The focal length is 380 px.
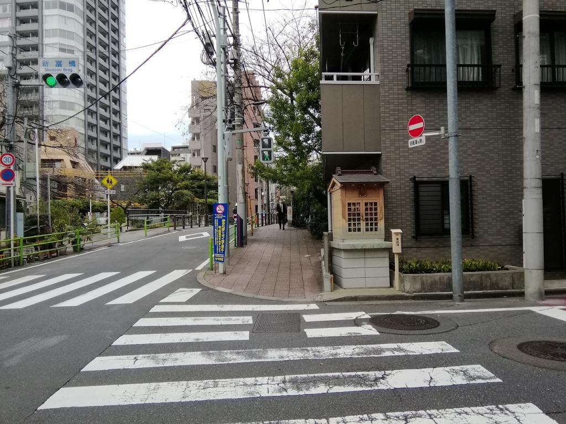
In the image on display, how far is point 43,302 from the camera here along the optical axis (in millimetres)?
8352

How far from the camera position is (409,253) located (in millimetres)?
10180

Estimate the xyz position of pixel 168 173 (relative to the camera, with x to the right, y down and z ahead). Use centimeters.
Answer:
(-1158, -390, 3878)

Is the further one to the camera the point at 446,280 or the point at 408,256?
the point at 408,256

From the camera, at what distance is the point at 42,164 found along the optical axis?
34.9 m

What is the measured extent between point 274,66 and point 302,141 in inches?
173

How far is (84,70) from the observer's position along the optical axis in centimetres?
5922

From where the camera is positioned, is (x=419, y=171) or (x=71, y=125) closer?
(x=419, y=171)

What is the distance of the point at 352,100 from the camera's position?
33.9ft

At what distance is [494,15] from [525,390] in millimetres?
9785

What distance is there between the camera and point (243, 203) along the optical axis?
56.1 feet

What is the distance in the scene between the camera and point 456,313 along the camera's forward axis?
7.04 m

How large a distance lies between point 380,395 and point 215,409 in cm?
164

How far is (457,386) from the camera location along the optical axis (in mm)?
4031

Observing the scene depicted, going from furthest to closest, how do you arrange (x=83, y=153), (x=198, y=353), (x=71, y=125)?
(x=71, y=125), (x=83, y=153), (x=198, y=353)

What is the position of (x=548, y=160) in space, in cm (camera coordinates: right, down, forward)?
(721, -139, 1040)

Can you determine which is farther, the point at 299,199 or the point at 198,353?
the point at 299,199

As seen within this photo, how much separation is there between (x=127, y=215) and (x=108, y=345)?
27.5 meters

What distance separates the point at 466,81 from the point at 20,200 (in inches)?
793

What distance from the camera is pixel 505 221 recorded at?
1031 centimetres

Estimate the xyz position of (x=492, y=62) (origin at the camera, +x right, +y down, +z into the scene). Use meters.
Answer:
(5.70, -4.09, 10.41)

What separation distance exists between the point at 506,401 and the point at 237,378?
2.76 m

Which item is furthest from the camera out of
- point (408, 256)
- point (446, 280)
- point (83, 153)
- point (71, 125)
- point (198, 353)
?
point (71, 125)
